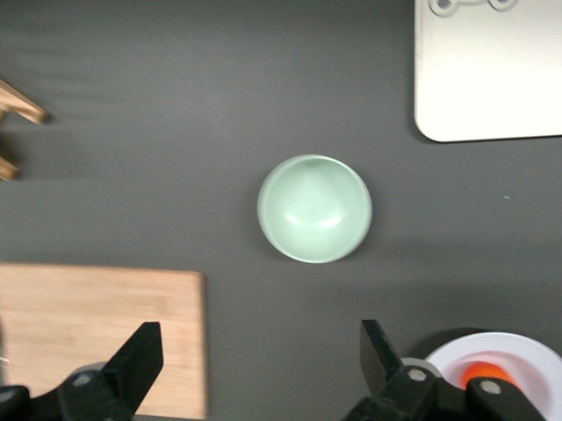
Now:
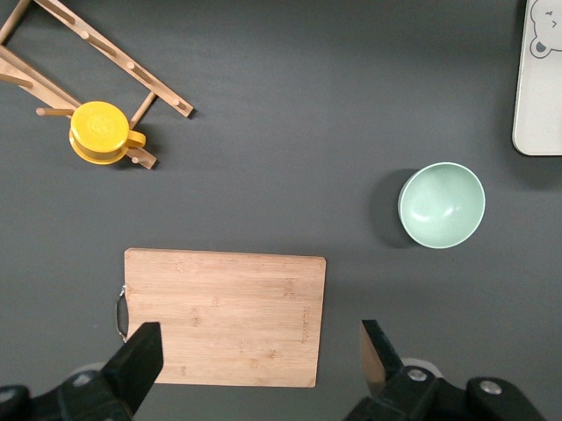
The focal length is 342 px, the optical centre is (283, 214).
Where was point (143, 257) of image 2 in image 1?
[11, 273]
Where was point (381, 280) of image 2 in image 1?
[269, 298]
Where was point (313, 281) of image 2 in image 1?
[185, 299]
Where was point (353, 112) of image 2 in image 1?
[216, 104]
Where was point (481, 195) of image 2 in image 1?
[361, 192]
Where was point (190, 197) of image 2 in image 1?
[54, 208]
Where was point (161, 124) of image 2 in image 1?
[17, 131]
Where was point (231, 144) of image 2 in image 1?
[89, 149]
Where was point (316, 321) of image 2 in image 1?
[195, 345]
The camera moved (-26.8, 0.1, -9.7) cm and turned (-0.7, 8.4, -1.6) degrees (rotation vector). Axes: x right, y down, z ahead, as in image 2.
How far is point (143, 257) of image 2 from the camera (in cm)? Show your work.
Same point in image 1: (11, 273)
Lens distortion: small
Without the rotation = (11, 273) rotated by (0.7, -8.4, 1.6) degrees = (-84, 267)
Disparity in x = -84 - 143 = -227 px
Pixels from centre = -84 - 283 = -367 px
Depth = (focal length * move right - pixels from centre * move ahead) / disparity = (342 * (-26.8) - (-367) * (-9.7)) / (-227) = (-9165.6 - 3559.9) / (-227) = -12725.5 / (-227) = 56.1 cm
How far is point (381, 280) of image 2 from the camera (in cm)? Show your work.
Same point in image 1: (269, 298)
Lens distortion: small
Without the rotation = (269, 298) rotated by (0.7, -8.4, 1.6) degrees = (216, 294)
Disparity in x = 216 - 381 = -165 px
Pixels from centre = 216 - 283 = -67 px
Depth = (focal length * move right - pixels from centre * move ahead) / disparity = (342 * (-26.8) - (-67) * (-9.7)) / (-165) = (-9165.6 - 649.9) / (-165) = -9815.5 / (-165) = 59.5 cm
